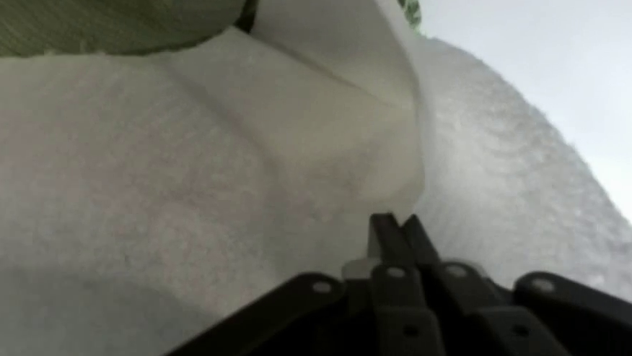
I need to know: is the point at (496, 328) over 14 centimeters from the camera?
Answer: No.
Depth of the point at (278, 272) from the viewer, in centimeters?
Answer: 17.4 centimeters.
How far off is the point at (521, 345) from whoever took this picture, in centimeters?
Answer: 9.4 centimeters.
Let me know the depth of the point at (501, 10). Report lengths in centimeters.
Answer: 25.9 centimeters.
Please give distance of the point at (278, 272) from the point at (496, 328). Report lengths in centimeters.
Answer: 8.9 centimeters.
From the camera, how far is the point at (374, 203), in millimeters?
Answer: 180 millimeters.
